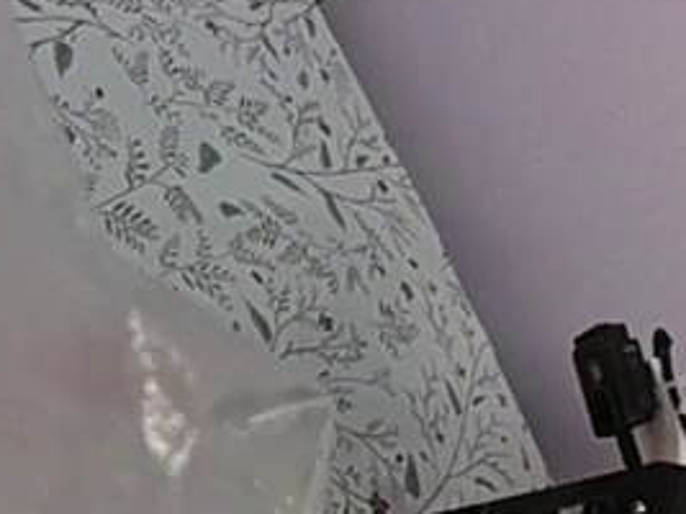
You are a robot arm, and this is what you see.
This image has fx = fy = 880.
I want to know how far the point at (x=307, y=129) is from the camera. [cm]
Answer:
69.3 cm.
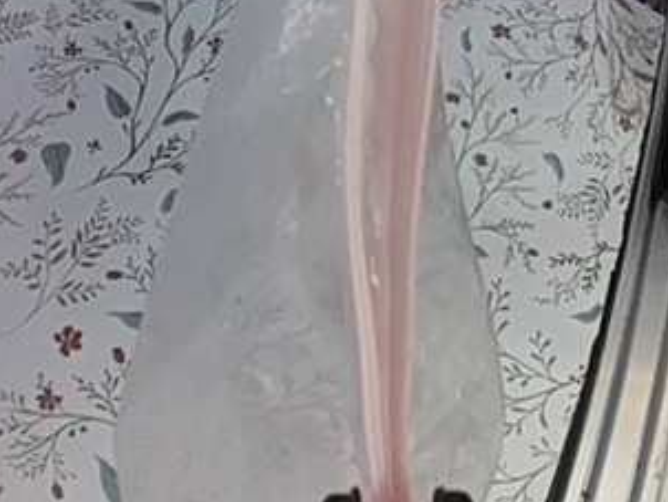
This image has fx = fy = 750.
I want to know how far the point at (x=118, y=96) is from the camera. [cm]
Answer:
48.8 cm.
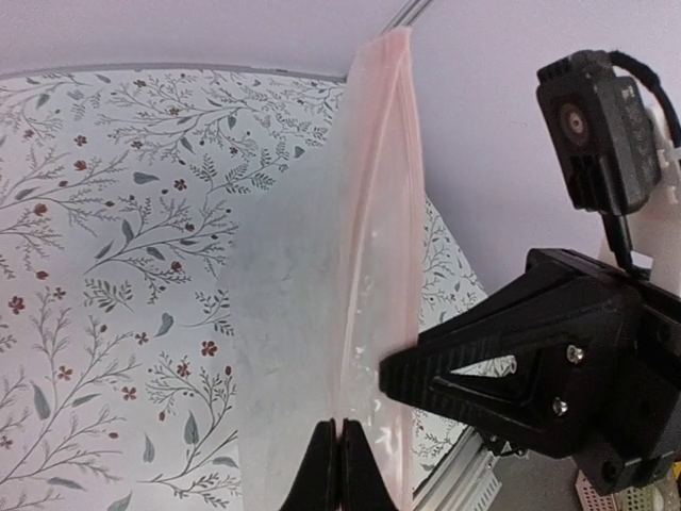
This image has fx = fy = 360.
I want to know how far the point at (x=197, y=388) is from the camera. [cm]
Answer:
31.2 cm.
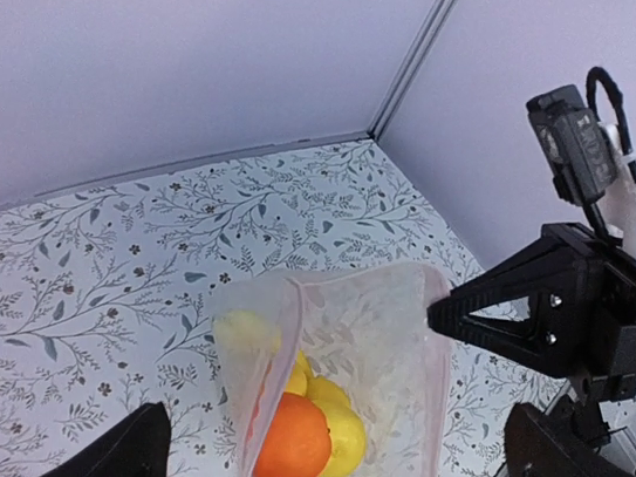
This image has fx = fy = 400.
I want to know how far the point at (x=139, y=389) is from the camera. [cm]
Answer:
43.4 cm.
